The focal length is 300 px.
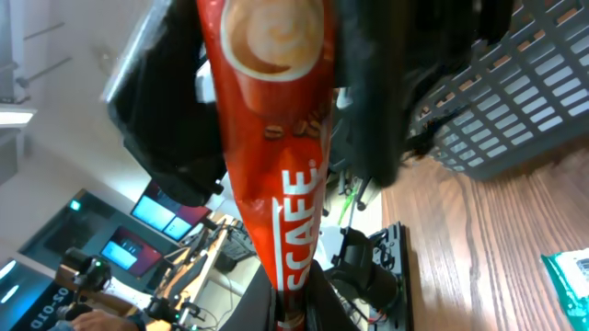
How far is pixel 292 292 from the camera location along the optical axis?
74mm

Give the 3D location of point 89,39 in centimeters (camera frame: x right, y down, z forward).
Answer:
(-198.8, -123.2, 291.0)

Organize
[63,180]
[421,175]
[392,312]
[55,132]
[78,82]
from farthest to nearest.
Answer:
[63,180], [55,132], [78,82], [421,175], [392,312]

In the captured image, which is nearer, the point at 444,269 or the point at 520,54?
the point at 520,54

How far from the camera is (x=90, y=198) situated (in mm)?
3766

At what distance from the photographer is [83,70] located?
3061 millimetres

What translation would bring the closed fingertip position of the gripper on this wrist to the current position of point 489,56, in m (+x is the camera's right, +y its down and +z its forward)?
(0.244, -0.169, 0.269)

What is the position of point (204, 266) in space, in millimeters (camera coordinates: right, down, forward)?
(-453, 530, 1554)

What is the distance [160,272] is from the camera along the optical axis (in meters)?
2.324

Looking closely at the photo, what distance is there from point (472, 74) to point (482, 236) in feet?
0.796

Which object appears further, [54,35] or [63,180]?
[63,180]

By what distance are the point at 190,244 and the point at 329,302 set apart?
218.4 cm

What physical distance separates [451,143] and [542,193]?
5.36 inches

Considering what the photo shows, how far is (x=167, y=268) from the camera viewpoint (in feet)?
7.484

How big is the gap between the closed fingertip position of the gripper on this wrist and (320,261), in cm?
35.0

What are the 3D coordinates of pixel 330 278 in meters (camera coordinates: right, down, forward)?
(0.055, 0.157, 0.413)

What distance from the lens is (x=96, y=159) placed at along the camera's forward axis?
353.5 cm

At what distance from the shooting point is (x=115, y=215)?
380.5cm

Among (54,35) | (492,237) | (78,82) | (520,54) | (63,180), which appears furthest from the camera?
(63,180)

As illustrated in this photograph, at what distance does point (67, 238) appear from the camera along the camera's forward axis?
3581 mm

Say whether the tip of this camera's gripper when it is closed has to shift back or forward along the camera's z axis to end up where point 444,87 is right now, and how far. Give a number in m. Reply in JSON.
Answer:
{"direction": "forward", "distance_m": 0.306}

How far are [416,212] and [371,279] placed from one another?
21.1 centimetres

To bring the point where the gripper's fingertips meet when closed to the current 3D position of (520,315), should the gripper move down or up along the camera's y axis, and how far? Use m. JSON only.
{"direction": "down", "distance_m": 0.145}

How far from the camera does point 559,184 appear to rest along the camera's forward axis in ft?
1.332

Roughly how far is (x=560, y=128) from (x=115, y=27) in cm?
342.7

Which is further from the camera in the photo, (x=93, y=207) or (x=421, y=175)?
(x=93, y=207)

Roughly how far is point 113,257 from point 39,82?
7.311 ft
